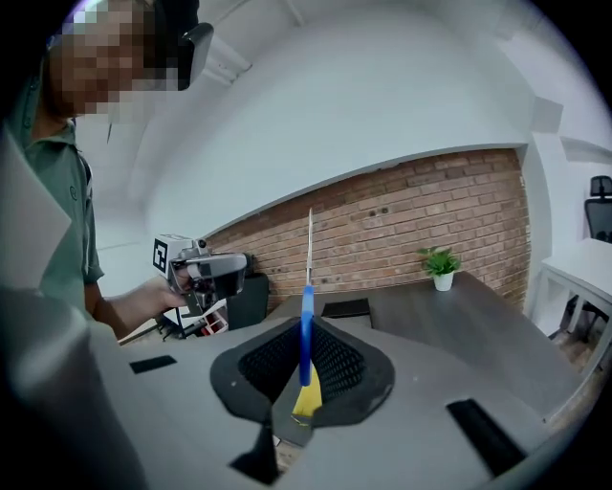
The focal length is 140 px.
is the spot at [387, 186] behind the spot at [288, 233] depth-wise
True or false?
False.
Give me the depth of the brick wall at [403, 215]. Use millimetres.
681
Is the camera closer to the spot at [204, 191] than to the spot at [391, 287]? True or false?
False.
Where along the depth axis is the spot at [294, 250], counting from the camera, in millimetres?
994
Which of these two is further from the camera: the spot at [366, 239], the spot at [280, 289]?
spot at [280, 289]
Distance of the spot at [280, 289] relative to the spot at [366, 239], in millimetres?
744
